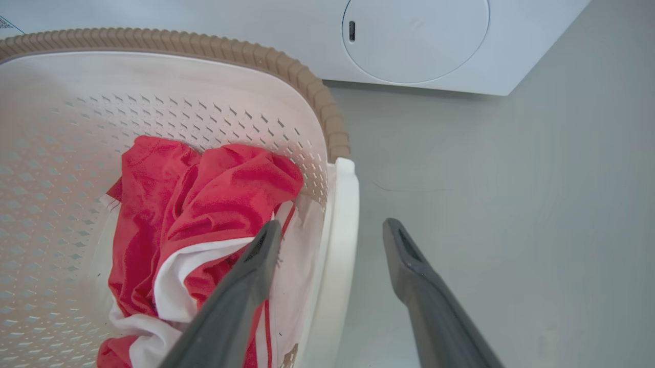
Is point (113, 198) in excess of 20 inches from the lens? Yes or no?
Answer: no
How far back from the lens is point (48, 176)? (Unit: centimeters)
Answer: about 21.6 centimeters
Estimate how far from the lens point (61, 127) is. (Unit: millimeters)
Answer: about 211 millimeters
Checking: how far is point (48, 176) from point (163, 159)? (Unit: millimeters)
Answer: about 102 millimeters
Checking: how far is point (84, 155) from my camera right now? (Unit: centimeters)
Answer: about 23.5 centimeters
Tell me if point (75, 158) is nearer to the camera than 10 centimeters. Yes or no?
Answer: no
